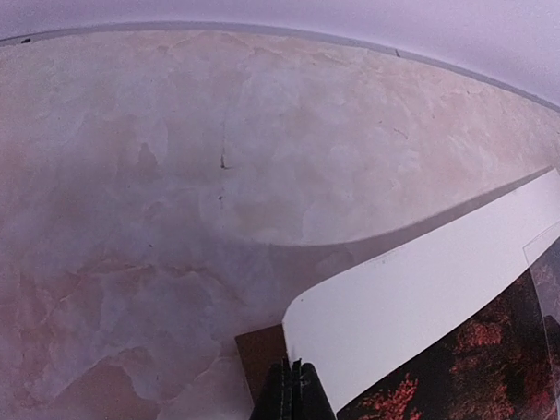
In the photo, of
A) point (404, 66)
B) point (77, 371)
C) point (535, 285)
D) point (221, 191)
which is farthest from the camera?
point (404, 66)

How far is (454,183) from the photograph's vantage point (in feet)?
0.584

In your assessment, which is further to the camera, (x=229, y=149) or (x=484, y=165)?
(x=484, y=165)

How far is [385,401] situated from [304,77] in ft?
0.567

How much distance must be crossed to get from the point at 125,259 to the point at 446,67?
28.2cm

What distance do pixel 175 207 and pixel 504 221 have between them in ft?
0.647

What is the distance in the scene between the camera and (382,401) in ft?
0.399

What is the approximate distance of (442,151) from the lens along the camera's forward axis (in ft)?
0.606

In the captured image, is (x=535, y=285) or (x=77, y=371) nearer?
(x=77, y=371)

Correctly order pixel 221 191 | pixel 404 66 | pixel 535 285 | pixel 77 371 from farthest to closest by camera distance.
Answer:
pixel 404 66
pixel 535 285
pixel 221 191
pixel 77 371

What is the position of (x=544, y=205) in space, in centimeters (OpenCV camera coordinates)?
(21.2, -0.5, 20.1)

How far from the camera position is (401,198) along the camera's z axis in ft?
0.535

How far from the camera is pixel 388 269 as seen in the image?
0.481 feet

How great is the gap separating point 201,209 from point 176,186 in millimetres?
15

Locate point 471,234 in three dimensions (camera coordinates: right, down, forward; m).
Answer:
(0.112, 0.014, 0.167)

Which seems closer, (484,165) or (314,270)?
(314,270)

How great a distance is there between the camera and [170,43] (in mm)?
164

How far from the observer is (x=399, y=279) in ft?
0.479

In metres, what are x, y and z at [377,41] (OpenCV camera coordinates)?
(0.075, -0.132, 0.223)

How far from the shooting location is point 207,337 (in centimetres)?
11.8

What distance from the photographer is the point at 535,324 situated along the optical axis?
156 mm

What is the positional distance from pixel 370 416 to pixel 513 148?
226 mm

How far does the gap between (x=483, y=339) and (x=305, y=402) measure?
13.1 cm
